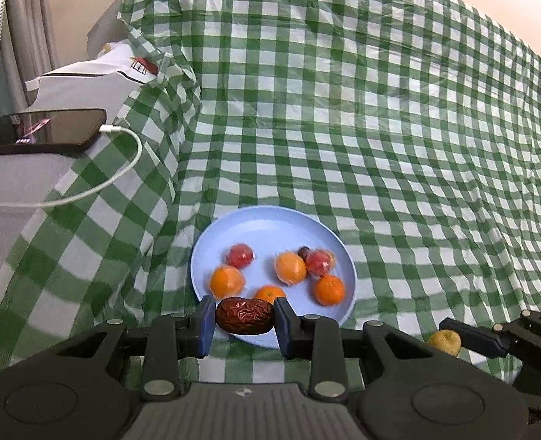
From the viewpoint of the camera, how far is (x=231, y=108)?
575 mm

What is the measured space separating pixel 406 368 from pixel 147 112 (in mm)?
399

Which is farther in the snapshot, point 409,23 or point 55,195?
point 409,23

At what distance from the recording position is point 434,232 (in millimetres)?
457

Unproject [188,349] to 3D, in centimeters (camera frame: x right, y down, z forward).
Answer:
(-2.8, 4.5, 9.0)

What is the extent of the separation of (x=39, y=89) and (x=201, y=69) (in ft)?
1.09

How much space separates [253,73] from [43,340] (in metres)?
0.58

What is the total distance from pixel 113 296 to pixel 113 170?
135 millimetres

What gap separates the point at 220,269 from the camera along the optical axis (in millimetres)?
306

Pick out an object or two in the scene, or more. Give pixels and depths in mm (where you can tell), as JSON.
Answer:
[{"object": "light-blue plate", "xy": [274, 230], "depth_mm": 393}, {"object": "wrinkled dark-red date", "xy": [245, 316], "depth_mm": 131}, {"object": "white cable", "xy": [139, 148]}, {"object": "black phone", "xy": [41, 131], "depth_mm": 225}]

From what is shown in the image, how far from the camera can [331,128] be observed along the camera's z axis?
1.972 ft

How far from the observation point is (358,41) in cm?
54.7

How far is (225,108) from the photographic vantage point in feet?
1.89

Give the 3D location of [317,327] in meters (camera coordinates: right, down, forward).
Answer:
(0.017, 0.037, 0.094)

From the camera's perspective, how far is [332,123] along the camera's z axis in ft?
1.98

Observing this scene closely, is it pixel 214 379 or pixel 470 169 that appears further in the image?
pixel 470 169

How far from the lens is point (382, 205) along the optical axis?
0.48m

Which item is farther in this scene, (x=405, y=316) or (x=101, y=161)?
(x=405, y=316)
